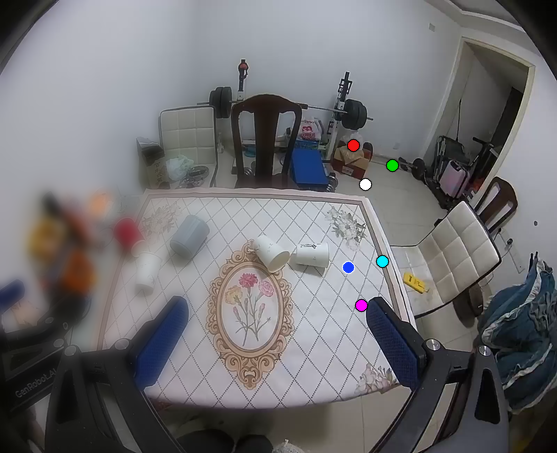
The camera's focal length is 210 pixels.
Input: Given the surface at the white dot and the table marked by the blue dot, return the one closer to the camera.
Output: Measured from the camera, the closer of the surface at the white dot and the table marked by the blue dot is the table marked by the blue dot.
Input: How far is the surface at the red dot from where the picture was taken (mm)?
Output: The surface at the red dot sits 2007 mm from the camera.
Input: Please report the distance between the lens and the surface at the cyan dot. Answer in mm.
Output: The depth of the surface at the cyan dot is 638 mm.
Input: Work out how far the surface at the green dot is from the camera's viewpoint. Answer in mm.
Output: From the lens, the surface at the green dot is about 2587 mm away.
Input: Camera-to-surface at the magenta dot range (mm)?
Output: The surface at the magenta dot is at a depth of 538 mm.
